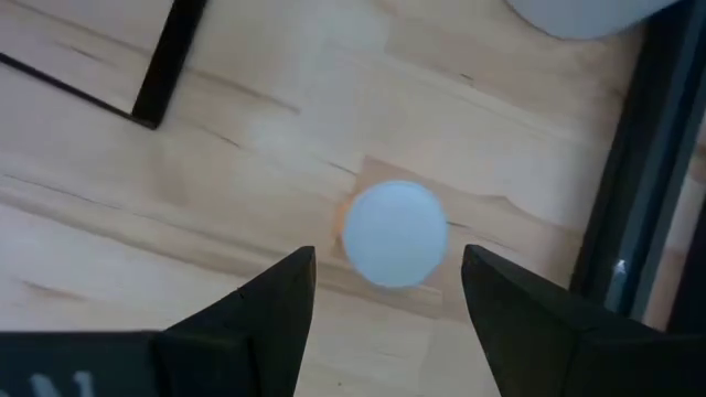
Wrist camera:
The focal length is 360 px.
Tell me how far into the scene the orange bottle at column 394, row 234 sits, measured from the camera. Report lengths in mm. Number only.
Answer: 88
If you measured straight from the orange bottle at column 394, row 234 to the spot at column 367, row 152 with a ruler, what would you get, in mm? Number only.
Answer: 67
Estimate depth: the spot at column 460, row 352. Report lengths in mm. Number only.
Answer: 153
